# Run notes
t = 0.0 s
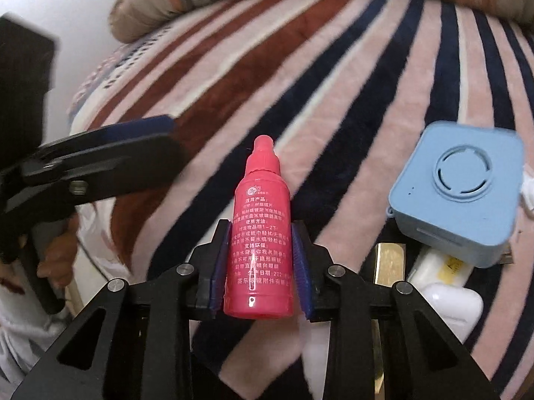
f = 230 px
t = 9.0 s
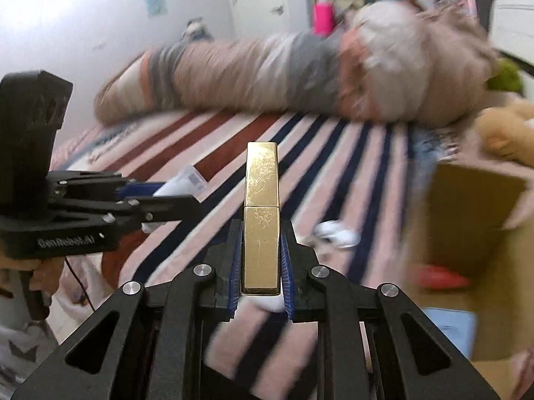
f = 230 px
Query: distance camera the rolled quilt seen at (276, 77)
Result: 62.6 centimeters.
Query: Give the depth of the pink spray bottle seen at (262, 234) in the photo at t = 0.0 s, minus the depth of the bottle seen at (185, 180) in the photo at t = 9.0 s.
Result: -7.2 centimeters.
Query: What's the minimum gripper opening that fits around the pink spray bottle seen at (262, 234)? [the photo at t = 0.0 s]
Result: 3.1 centimeters.
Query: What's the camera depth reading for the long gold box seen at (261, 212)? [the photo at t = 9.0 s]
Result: 12.2 centimeters.
